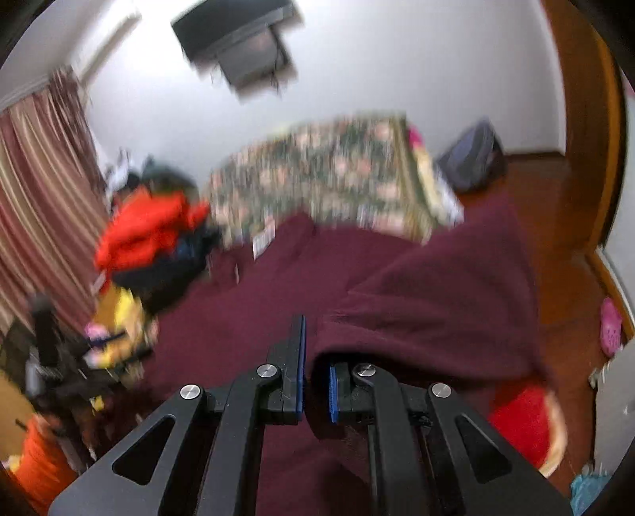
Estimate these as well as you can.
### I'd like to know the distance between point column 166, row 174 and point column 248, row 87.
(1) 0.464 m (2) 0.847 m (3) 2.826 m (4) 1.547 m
2

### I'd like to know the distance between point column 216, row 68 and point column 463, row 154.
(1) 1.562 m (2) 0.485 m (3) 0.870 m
1

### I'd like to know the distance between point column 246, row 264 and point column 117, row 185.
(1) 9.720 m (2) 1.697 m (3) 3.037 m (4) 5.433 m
2

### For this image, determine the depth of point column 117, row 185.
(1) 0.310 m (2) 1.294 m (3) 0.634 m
2

